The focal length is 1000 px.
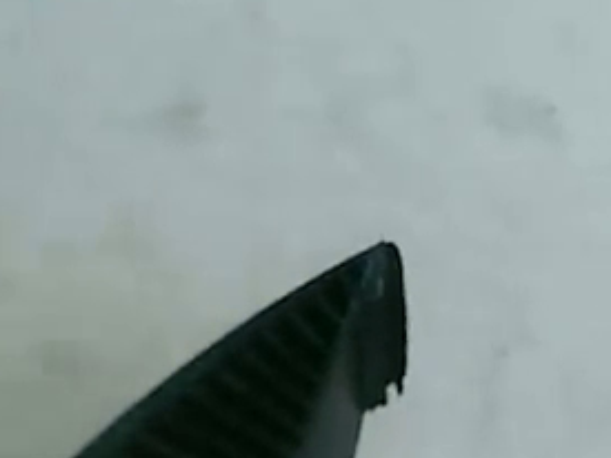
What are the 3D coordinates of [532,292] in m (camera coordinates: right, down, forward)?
(0.056, 0.016, 0.249)

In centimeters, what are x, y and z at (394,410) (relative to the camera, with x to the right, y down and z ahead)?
(2.1, 4.2, 23.9)

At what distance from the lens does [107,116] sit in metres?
0.284

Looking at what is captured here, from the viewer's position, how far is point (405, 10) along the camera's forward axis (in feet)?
0.964

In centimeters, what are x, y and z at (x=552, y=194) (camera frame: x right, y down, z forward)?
(6.5, -0.9, 26.1)

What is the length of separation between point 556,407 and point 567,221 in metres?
0.050

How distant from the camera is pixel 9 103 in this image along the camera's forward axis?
0.289m

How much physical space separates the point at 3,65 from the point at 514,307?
15.7 cm

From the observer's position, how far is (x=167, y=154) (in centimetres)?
27.7

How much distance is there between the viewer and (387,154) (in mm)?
271

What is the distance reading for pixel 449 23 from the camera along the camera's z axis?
0.290 m

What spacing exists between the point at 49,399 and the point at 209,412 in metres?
0.151

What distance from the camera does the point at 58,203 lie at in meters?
0.273

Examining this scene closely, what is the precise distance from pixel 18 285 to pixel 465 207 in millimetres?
111

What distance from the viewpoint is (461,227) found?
259 mm

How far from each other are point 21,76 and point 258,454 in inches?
8.44

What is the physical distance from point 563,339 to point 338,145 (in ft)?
0.262

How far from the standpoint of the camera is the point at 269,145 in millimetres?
276
